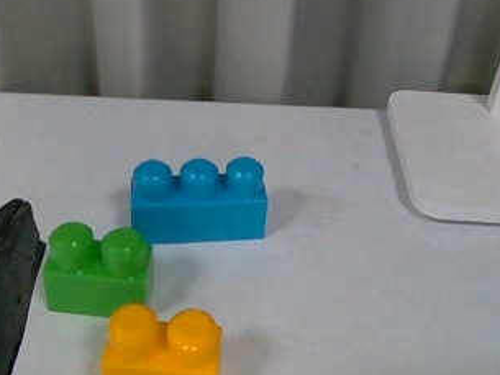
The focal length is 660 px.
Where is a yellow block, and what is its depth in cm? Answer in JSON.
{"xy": [161, 361], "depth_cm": 34.9}
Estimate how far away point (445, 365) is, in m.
0.402
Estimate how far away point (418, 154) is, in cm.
56.5
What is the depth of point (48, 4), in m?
0.671
